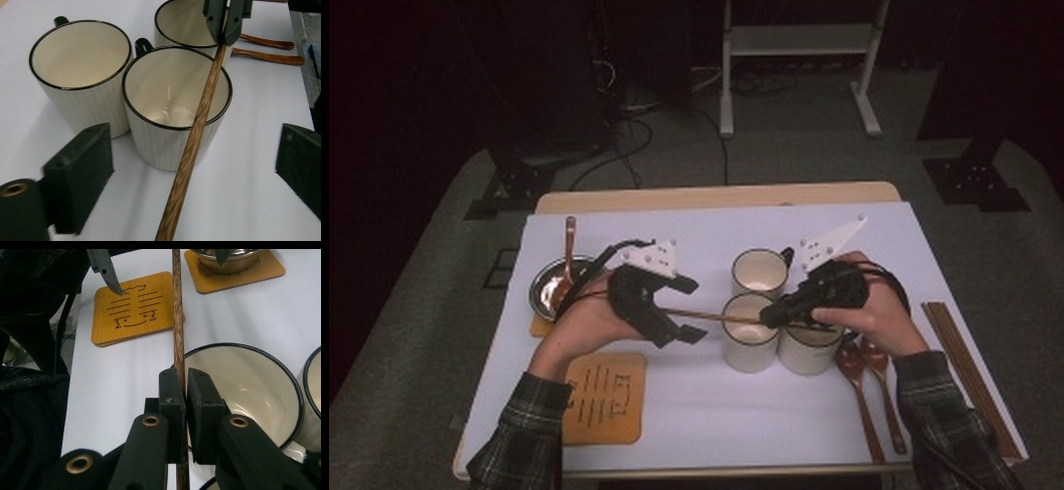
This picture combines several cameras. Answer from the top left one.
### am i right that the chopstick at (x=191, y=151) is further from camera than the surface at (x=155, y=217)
No.

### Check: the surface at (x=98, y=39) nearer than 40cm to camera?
Yes.

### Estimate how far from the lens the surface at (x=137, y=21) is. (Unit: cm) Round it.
Relative to the camera, the surface at (x=137, y=21) sits at a depth of 38cm.

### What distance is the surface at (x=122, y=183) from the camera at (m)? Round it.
The camera sees the surface at (x=122, y=183) at a depth of 0.23m.

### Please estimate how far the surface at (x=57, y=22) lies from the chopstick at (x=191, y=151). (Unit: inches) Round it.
The estimated distance from the chopstick at (x=191, y=151) to the surface at (x=57, y=22) is 8in.

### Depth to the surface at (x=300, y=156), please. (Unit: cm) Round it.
From where the picture was taken, the surface at (x=300, y=156) is about 8cm away.

